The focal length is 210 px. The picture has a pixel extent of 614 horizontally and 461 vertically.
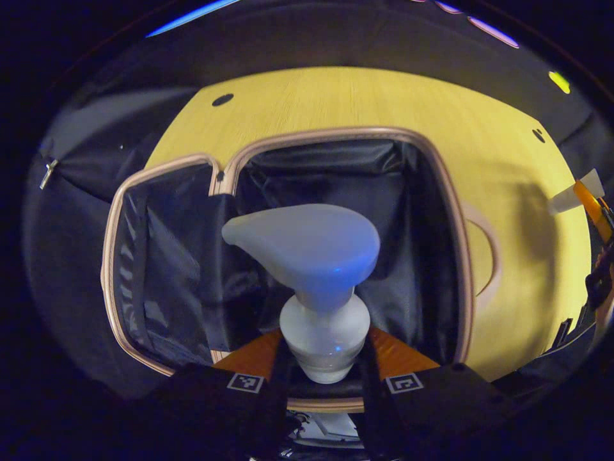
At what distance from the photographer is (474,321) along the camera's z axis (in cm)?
12.1

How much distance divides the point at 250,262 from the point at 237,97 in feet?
1.445

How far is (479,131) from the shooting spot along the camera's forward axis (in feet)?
0.837

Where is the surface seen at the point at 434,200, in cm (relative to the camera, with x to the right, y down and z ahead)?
(12.5, -3.5, 17.6)

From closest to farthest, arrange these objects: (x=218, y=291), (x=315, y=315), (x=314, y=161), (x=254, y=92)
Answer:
(x=315, y=315)
(x=218, y=291)
(x=314, y=161)
(x=254, y=92)

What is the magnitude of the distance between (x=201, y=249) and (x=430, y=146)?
0.876 ft

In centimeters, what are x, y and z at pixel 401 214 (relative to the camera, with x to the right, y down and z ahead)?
(10.8, -2.2, 22.2)

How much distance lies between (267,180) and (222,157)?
0.131 m

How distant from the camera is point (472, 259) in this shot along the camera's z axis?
13.4cm

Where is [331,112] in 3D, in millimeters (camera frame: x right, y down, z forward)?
(36, -238, 310)

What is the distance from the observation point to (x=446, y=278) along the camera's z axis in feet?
0.509

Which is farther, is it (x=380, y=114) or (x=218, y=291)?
(x=380, y=114)

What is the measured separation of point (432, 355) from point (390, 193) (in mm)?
219

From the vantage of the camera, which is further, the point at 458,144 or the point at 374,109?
the point at 374,109

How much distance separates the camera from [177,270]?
214 mm

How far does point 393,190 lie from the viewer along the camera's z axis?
232mm

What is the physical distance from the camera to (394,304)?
0.198 metres

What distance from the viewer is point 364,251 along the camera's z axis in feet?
0.202

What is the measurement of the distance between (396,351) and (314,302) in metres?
0.065

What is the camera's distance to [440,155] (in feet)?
0.535

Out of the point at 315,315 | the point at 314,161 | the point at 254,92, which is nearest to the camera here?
the point at 315,315

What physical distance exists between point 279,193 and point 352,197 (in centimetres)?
9.1
